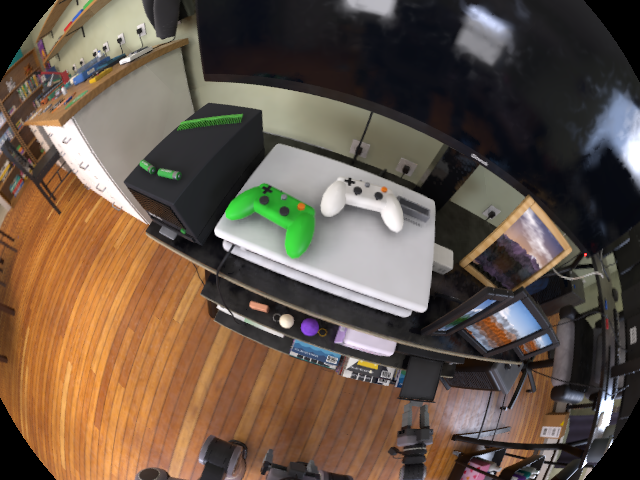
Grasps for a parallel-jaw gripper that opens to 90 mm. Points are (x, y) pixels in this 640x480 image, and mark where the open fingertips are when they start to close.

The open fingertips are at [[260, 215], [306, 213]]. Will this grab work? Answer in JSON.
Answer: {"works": false, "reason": "too_narrow"}

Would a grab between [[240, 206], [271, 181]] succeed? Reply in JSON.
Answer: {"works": false, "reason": "finger_hits_object"}

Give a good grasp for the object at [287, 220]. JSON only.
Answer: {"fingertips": [[265, 230], [294, 196]]}

